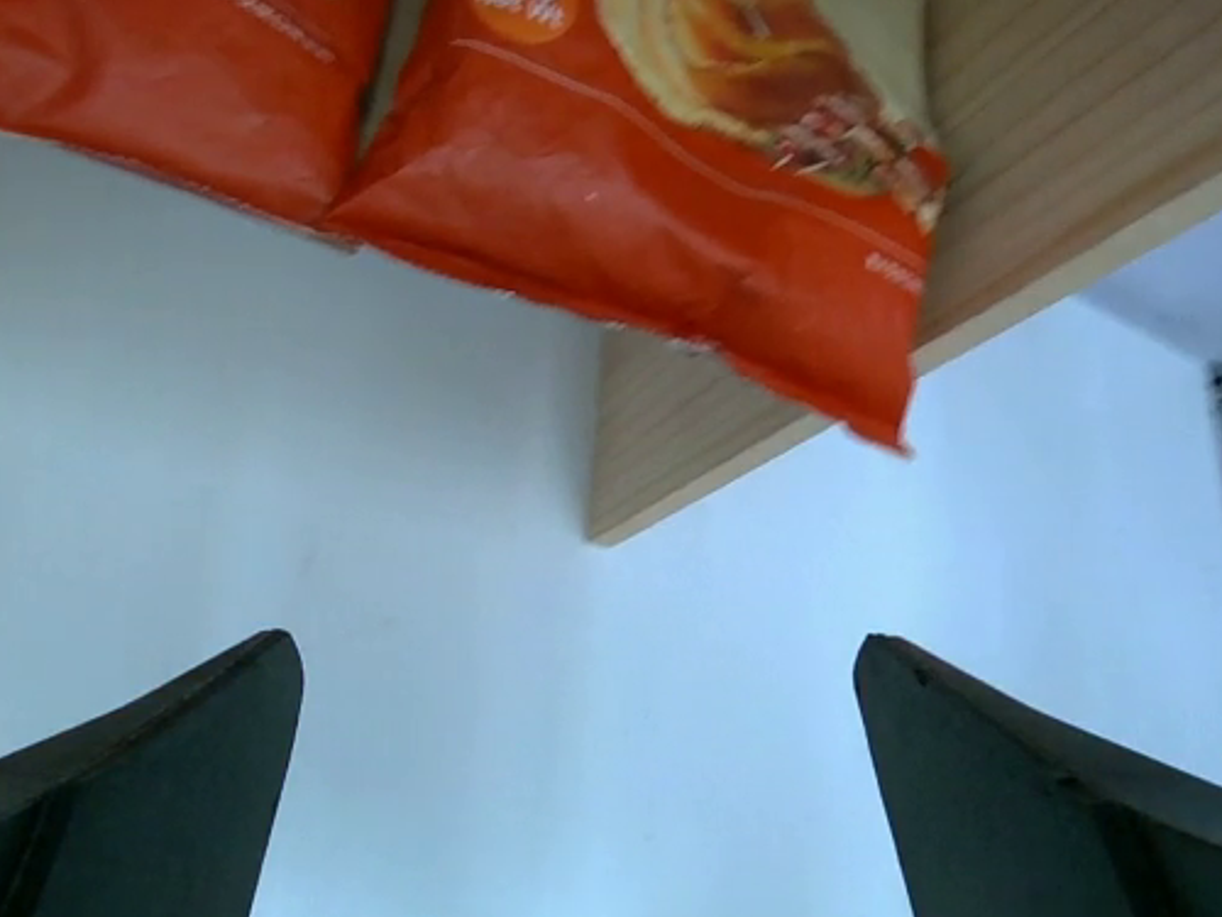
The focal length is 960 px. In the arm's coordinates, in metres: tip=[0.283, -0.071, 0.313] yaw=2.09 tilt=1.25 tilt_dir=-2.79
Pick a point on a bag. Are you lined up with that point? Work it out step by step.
Bag: at (668, 133)
Going straight down, the gripper lands at: (260, 790)
Gap right in the picture ≈ 0.041 m
Gap up in the picture ≈ 0.150 m
Picture right, in the arm's axes = (cos(yaw), sin(yaw)) = (cos(2.09), sin(2.09)) = (-0.496, 0.868)
Picture up, in the arm's axes = (-sin(yaw), cos(yaw)) = (-0.868, -0.496)
Move = gap right * picture right + gap up * picture up = 0.041 * (-0.496, 0.868) + 0.150 * (-0.868, -0.496) = (-0.151, -0.039) m
Target = tip + move = (0.283, -0.071) + (-0.151, -0.039) = (0.132, -0.110) m
Length of the move = sqrt((-0.151)^2 + (-0.039)^2) = 0.156 m
Lined up (within 0.02 m)? 0.156 >= 0.02, so no
